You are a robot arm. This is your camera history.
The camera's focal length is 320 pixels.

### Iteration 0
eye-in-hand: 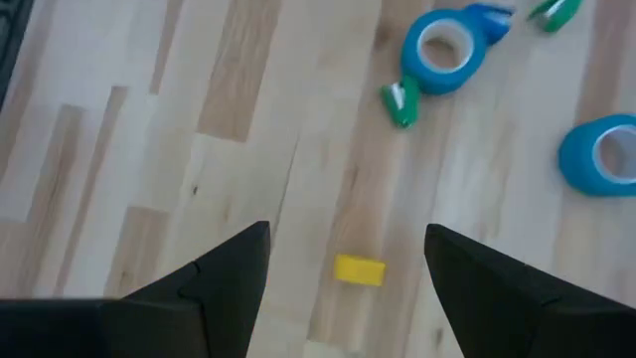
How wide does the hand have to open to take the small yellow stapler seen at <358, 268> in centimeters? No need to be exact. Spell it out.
Two centimetres.
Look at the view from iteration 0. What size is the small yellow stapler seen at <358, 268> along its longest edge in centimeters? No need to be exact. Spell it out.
Four centimetres.

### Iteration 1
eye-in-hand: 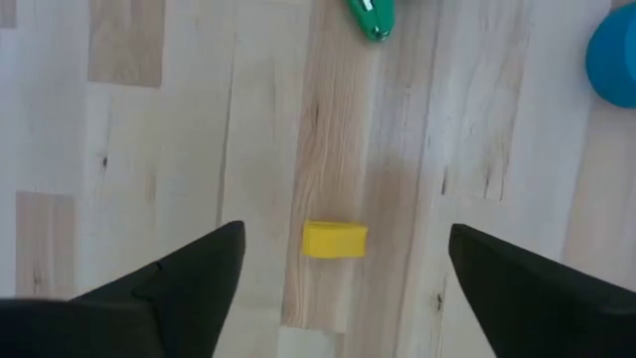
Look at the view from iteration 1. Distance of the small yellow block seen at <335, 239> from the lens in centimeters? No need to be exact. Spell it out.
Nineteen centimetres.
